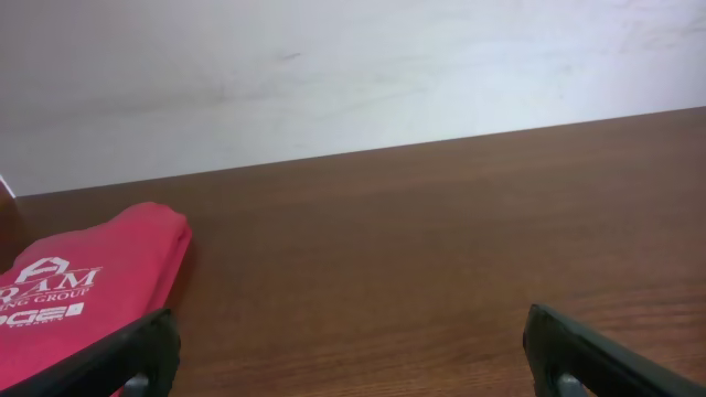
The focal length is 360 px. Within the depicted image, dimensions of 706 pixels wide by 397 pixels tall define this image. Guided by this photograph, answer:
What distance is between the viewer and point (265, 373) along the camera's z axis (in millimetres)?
275

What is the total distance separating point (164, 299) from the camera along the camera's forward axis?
34.9 cm

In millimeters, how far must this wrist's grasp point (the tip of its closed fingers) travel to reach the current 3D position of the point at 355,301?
242

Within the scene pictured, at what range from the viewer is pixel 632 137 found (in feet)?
1.855

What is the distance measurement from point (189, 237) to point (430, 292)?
0.292 m

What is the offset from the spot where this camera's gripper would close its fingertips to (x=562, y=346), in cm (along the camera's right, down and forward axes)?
(4.7, -0.1, -1.6)

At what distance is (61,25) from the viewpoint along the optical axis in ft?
1.671

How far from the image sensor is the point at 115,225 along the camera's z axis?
1.314ft

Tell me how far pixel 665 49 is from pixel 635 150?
215 millimetres

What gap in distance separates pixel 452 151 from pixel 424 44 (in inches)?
6.86

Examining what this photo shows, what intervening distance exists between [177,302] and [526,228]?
0.374 meters

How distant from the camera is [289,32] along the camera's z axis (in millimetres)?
535

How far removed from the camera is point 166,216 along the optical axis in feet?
1.364

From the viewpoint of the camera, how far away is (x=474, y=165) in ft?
1.762

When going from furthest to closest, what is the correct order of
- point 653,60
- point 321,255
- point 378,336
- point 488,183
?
point 653,60 > point 488,183 > point 321,255 > point 378,336

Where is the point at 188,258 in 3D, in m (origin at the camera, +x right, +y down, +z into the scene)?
(-0.194, 0.069, 0.415)

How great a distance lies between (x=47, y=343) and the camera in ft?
0.884

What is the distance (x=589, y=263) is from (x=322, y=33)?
0.459m

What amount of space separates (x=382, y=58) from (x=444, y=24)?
0.106 meters

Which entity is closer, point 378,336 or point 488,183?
point 378,336

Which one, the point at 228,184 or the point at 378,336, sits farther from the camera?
the point at 228,184

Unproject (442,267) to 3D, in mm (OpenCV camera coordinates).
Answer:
(87, 67, 355)

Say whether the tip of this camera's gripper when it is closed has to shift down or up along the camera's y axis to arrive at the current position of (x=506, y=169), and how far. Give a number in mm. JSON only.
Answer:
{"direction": "up", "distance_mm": 77}

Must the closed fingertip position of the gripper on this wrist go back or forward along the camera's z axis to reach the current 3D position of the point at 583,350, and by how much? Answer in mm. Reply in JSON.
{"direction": "back", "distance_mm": 23}

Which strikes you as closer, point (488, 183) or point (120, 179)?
point (488, 183)

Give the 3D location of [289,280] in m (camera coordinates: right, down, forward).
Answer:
(-0.066, 0.082, 0.363)

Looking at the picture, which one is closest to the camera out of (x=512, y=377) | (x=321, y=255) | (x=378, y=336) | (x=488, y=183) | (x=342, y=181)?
(x=512, y=377)
